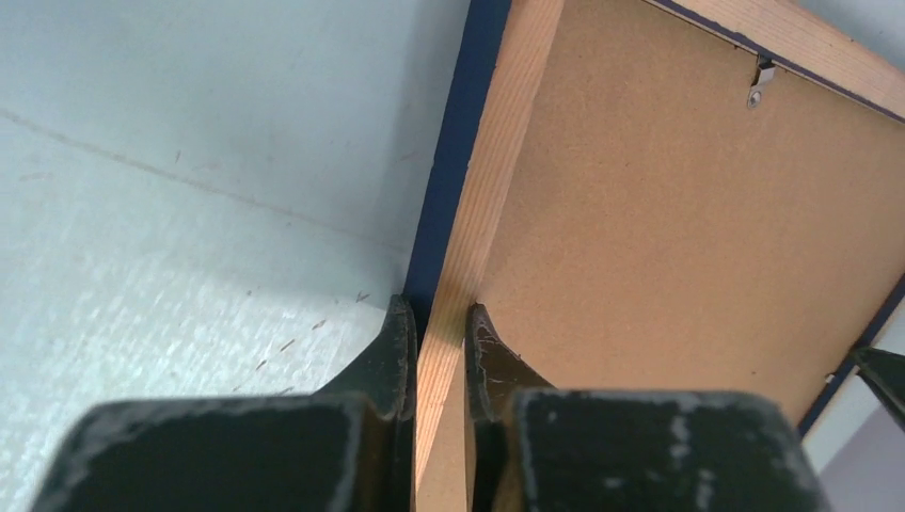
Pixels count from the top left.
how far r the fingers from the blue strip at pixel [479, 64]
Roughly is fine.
The blue strip at pixel [479, 64] sits 8 centimetres from the gripper's fingertips.
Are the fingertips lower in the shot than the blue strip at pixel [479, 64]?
Yes.
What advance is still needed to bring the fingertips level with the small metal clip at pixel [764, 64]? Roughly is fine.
For the fingertips to be even with the small metal clip at pixel [764, 64], the arm must advance 9 centimetres.
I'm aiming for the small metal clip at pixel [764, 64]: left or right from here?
To line up with the small metal clip at pixel [764, 64], the gripper must shift right.
